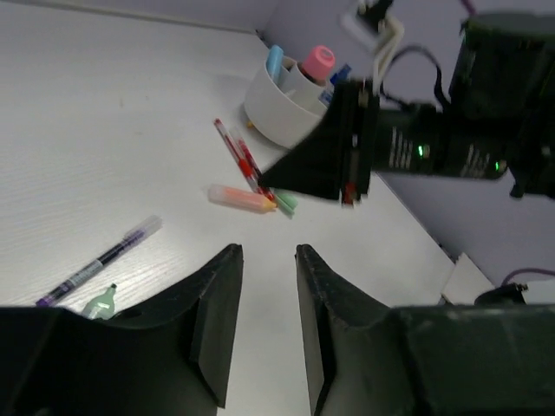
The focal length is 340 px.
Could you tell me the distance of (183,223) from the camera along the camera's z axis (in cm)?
39.4

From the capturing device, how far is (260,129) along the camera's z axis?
563 millimetres

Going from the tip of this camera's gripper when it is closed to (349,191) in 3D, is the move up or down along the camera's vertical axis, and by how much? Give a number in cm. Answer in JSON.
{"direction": "up", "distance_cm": 3.4}

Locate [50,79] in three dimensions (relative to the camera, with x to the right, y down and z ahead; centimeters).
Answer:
(-27.8, -16.2, 40.8)

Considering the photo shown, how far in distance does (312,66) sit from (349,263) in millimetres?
311

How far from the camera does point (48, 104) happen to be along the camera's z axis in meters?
0.39

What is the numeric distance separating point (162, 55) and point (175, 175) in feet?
0.86

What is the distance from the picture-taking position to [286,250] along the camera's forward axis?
1.512ft

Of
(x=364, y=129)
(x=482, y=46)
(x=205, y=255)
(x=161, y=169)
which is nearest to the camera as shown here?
(x=482, y=46)

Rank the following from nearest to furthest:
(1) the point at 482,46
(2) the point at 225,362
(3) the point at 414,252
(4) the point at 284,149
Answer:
(2) the point at 225,362 < (1) the point at 482,46 < (4) the point at 284,149 < (3) the point at 414,252

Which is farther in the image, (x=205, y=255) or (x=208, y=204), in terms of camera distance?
(x=208, y=204)

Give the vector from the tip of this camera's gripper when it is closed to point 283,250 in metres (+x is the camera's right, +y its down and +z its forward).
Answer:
(0.010, 0.035, 0.308)

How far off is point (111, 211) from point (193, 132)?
7.52 inches

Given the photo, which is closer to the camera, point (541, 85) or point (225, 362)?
point (225, 362)

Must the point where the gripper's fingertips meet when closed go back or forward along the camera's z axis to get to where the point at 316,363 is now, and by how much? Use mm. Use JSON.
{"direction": "back", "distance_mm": 78}

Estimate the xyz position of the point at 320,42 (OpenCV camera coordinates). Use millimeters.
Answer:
(96, -405, 802)

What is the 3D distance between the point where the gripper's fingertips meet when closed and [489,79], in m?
0.19

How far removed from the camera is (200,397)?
8.1cm

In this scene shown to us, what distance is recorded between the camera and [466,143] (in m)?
0.25

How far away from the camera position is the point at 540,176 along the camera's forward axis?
0.809 feet

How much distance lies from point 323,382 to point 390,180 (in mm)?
787

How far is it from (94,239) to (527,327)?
1.172 feet

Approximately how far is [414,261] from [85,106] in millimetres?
578

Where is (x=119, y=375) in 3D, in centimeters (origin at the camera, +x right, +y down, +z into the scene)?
(-2.3, 2.4, 4.9)

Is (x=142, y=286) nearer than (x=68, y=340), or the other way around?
(x=68, y=340)

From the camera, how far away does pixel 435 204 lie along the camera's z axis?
0.75 m

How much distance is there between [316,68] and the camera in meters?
0.53
